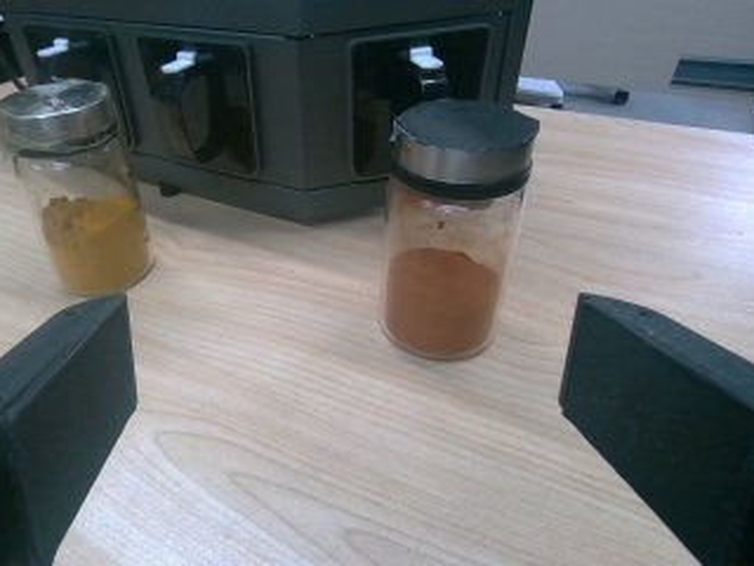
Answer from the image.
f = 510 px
What does the silver-lidded jar near (460, 170) measure across? In centimeters, please. Approx. 6 centimetres.
Figure out the length of the silver-lidded jar near (460, 170). In centimeters, please. Approx. 12 centimetres.
